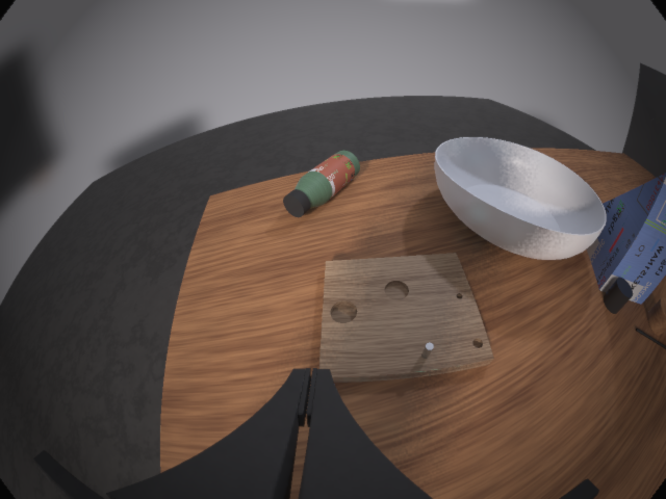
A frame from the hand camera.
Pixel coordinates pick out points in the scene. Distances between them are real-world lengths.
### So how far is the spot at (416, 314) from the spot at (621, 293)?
22.4 cm

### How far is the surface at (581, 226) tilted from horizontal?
51°

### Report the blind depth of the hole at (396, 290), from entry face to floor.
0.5 cm

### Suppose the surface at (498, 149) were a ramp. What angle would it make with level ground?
82°

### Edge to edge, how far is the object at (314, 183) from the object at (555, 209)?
10.8 cm

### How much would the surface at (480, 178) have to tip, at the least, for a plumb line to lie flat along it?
55°

